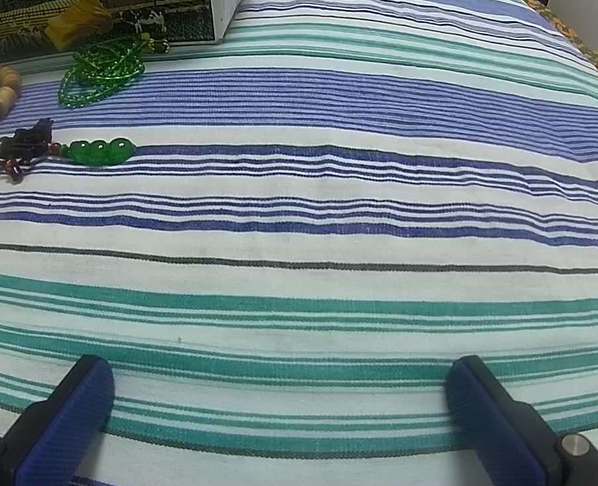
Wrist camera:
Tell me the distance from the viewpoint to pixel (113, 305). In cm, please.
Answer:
12.1 cm
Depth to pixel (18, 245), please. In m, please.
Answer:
0.133 m
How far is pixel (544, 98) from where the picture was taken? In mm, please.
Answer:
212 mm
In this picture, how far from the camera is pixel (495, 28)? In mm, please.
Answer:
276 mm
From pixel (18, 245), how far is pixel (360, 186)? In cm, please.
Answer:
13.8 cm
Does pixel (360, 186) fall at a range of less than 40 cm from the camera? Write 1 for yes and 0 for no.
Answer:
1
